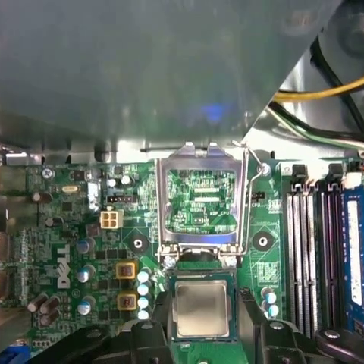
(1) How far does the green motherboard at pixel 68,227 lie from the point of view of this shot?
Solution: Estimated at 186 millimetres.
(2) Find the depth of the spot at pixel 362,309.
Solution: Somewhere near 150 millimetres.
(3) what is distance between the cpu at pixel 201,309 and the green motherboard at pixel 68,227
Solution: Around 95 millimetres, point to point.
